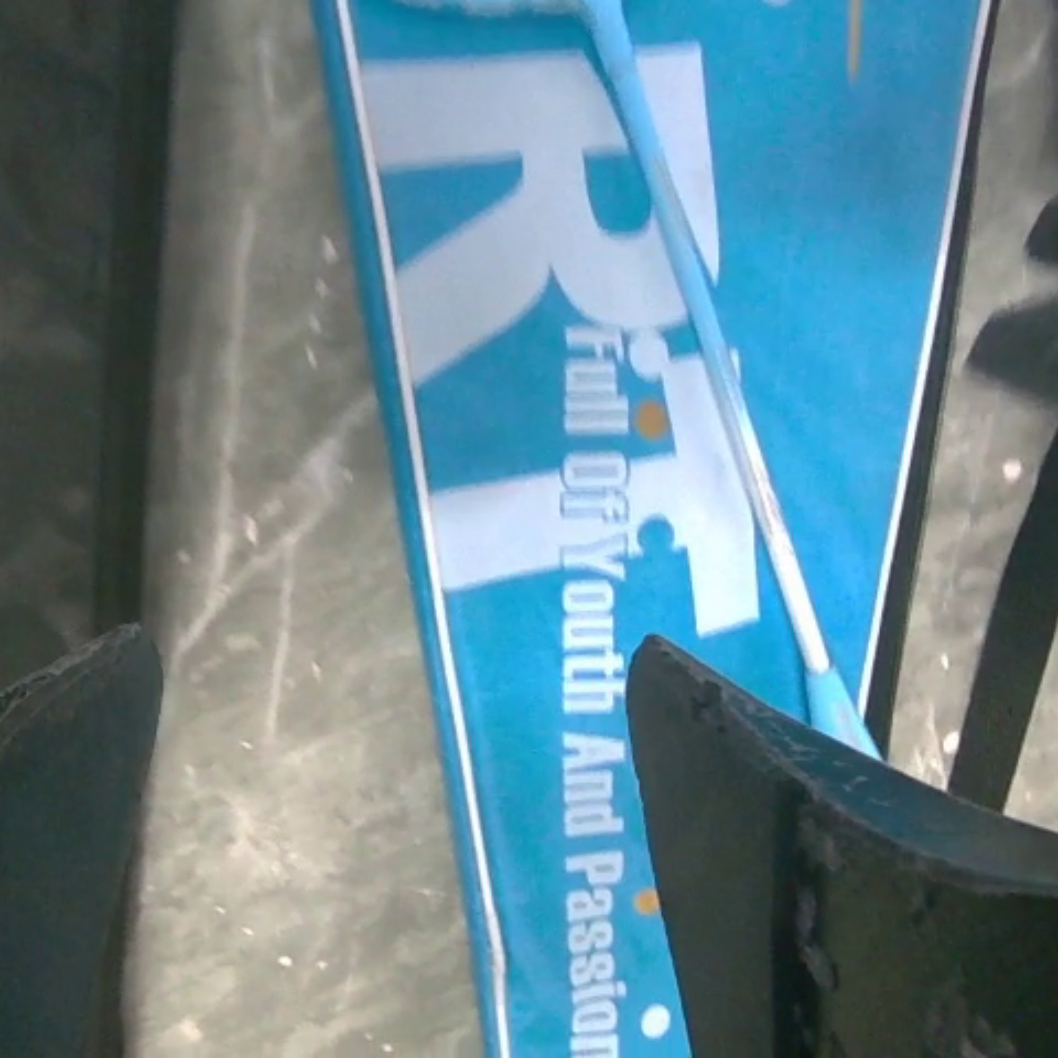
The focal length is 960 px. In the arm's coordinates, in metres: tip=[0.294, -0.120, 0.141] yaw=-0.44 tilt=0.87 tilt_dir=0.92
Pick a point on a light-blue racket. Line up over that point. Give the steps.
Light-blue racket: at (825, 695)
Going straight down, the gripper lands at: (301, 575)
Gap right in the image ~ 0.157 m
Gap up in the image ~ -0.037 m
Image right, in the arm's axes = (cos(yaw), sin(yaw)) = (cos(-0.44), sin(-0.44)) = (0.905, -0.426)
Image up, in the arm's axes = (-sin(yaw), cos(yaw)) = (0.426, 0.905)
Move = gap right * image right + gap up * image up = 0.157 * (0.905, -0.426) + (-0.037) * (0.426, 0.905) = (0.126, -0.100) m
Goal = tip + move = (0.294, -0.120) + (0.126, -0.100) = (0.420, -0.220) m
Length of the move = sqrt(0.126**2 + (-0.100)**2) = 0.161 m
Lined up before the move (within 0.02 m)? 0.161 >= 0.02, so no
